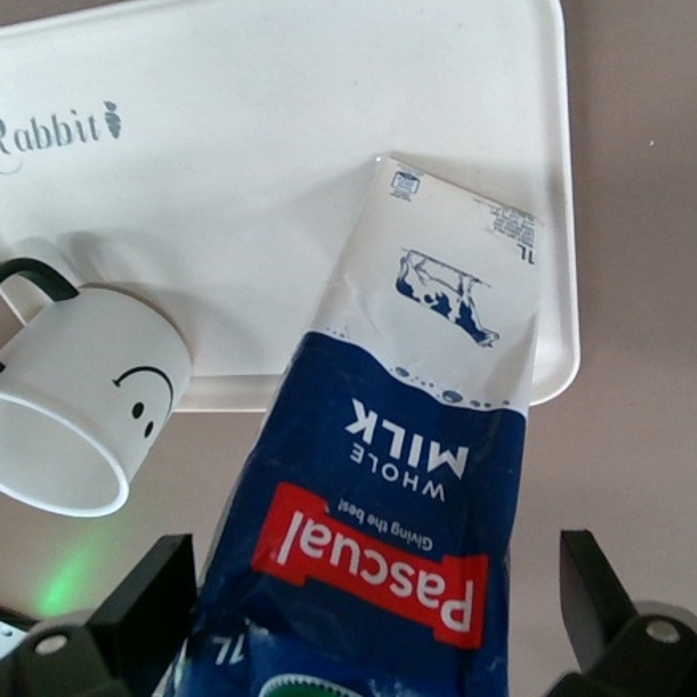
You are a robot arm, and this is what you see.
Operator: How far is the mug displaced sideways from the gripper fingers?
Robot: 13.7 cm to the left
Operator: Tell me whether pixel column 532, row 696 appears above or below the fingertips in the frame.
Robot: below
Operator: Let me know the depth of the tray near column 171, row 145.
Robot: 27.4 cm
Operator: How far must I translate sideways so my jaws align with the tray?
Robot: 9.8 cm to the left
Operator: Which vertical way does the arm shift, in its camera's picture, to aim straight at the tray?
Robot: up
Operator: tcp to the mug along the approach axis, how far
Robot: 11.4 cm
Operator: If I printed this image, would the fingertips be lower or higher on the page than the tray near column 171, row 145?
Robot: lower
